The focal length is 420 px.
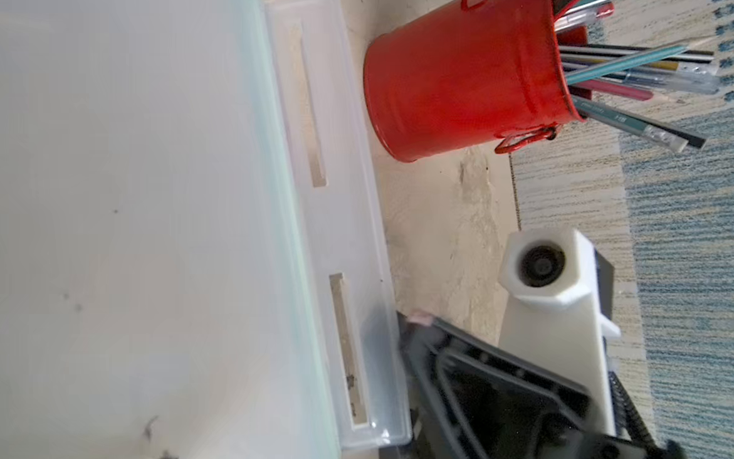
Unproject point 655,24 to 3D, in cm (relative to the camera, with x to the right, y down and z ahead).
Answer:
(29.1, -19.8, 50.5)

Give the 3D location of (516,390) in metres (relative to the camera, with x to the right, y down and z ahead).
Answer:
(0.052, 0.055, 0.164)

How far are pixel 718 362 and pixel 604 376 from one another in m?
0.434

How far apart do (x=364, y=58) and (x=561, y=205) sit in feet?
1.238

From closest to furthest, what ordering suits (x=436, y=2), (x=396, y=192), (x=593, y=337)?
(x=593, y=337)
(x=396, y=192)
(x=436, y=2)

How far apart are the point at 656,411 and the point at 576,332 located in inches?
17.66

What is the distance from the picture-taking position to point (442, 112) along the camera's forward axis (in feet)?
0.918

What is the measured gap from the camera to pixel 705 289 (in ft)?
1.669

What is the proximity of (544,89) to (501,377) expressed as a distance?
0.161 m

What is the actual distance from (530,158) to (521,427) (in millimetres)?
473

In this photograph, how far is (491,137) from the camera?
295 mm

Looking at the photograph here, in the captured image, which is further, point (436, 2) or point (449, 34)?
point (436, 2)

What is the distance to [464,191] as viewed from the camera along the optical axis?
393 millimetres

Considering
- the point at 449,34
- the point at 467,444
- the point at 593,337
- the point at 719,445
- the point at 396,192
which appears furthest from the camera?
the point at 719,445

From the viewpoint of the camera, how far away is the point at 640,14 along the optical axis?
51.2 cm

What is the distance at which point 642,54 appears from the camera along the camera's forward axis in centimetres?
27.9

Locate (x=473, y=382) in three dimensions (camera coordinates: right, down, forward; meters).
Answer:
(0.037, 0.053, 0.163)

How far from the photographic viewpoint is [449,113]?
27.9 centimetres

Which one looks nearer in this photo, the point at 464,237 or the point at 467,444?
the point at 467,444

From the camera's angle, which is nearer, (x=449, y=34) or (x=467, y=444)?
(x=467, y=444)

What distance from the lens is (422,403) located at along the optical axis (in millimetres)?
152

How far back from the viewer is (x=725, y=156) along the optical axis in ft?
1.599

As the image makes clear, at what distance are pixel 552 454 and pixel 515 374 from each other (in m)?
0.026
